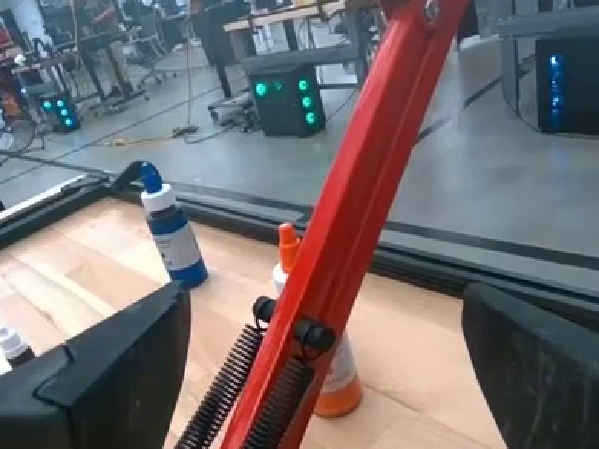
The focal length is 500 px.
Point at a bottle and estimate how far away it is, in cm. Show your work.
Pixel: (169, 224)
Opposite edges: (143, 163), (194, 286)
Apparent span = sqrt((194 - 143)**2 + (286 - 163)**2) = 133 px
Actual span ~ 11.9 cm
Distance from the camera = focal length * actual span / apparent span = 500 * 11.9 / 133 = 44.7 cm
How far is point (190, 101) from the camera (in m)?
4.223
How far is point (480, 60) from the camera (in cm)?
409.9
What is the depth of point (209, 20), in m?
3.480
